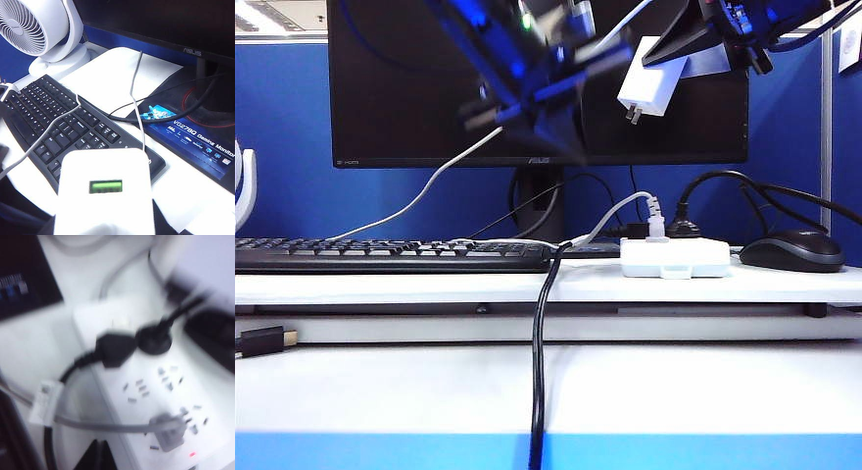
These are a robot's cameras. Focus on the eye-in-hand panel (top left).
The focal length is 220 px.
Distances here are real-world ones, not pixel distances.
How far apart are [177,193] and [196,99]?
0.19 meters

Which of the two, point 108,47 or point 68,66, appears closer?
point 68,66

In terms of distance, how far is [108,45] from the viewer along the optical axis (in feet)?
2.58

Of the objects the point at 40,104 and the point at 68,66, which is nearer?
the point at 40,104

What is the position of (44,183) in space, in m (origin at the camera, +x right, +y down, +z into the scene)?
(-0.126, 0.114, 0.397)

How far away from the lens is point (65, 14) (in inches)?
24.70

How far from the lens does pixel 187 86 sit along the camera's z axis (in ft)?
1.47

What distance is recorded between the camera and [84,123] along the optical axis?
1.454 ft

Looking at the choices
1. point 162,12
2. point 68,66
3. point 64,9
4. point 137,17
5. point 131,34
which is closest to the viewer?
point 162,12

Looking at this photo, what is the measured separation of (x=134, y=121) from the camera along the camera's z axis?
1.358 feet

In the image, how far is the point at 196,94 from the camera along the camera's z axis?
0.41 meters

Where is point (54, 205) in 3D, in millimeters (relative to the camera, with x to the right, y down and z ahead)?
(-97, 138, 356)

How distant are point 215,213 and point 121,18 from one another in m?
0.32

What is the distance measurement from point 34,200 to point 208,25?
36.5 centimetres

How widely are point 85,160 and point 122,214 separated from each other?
0.03 metres

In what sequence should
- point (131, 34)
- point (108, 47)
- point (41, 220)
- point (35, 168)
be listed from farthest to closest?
point (108, 47) > point (35, 168) > point (131, 34) > point (41, 220)

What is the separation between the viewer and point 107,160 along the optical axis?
0.299 feet

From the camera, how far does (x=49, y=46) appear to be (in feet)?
2.10

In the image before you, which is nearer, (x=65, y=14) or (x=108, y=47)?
(x=65, y=14)

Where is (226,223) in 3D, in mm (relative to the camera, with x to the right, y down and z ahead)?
(130, 128, 260)

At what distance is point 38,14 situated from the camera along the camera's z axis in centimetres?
57.1

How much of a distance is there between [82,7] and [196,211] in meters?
0.42

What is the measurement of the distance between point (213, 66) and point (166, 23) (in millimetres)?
95
